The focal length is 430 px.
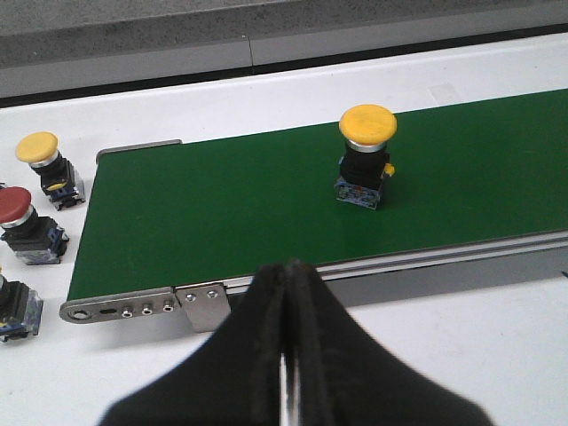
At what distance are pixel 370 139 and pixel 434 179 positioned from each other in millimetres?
92

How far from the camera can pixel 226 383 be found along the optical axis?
0.062m

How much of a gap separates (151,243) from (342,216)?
0.146 m

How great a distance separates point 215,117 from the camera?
530 millimetres

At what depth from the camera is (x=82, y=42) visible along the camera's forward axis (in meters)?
0.519

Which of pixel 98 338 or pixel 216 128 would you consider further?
pixel 216 128

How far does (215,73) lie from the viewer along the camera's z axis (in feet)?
1.902

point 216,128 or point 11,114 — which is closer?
point 216,128

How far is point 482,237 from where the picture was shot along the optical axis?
31.1cm

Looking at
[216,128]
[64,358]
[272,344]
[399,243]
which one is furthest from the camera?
[216,128]

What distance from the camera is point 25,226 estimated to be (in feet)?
1.213

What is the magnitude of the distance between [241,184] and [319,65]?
0.290 metres

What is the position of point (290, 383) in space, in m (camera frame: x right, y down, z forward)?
(0.001, 0.044, 0.101)

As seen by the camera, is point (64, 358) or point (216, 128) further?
point (216, 128)

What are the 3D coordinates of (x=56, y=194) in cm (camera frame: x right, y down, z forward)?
(-22.4, 0.1, 43.1)

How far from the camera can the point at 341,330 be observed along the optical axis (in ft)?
0.258

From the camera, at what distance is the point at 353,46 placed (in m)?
0.575

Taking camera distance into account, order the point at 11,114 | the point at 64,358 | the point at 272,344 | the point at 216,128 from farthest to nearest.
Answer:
the point at 11,114 → the point at 216,128 → the point at 64,358 → the point at 272,344

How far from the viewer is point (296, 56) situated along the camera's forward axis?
1.891 feet

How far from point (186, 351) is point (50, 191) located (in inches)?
8.28

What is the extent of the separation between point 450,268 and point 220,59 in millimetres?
376

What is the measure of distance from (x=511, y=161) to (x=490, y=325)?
131 mm

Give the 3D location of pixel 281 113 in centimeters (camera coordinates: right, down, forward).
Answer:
(-0.4, -9.7, 52.6)
